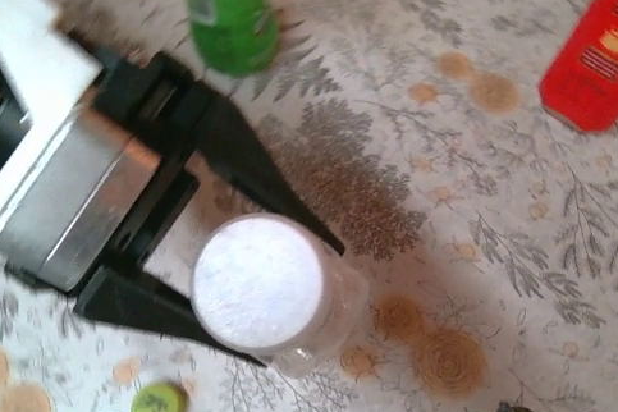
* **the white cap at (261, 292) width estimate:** 4 centimeters
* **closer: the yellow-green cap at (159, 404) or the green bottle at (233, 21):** the yellow-green cap
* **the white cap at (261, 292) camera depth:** 13 centimeters
